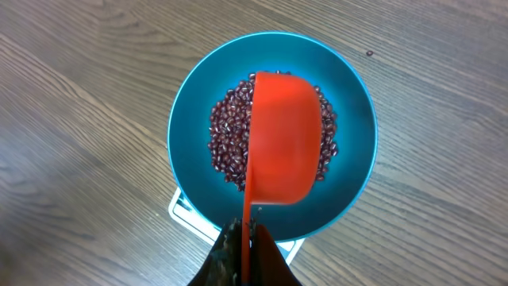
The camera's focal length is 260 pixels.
> what's the side-to-side gap from the fingers to the scale @ (184, 214)
(Unit: millimetres)
Left: 81 millimeters.
> gripper has to go left to reach the bowl @ (265, 51)? Return a boolean.
False
> how far in front of the tool tip is the scale @ (184, 214), along the approach
(Unit: millimetres)
168 millimeters.
> Lateral offset, tool tip to the scoop @ (284, 139) in millimetres?
Right: 12 millimeters.
> the depth at the scoop @ (284, 139) in millimetres?
97 millimeters.
> The bowl @ (265, 51) - up or down from the gripper's centerline in the wrist image?
Up.
> How much approach distance remains between the fingertips and the bowl @ (265, 51) in millimetres?
167 millimeters.
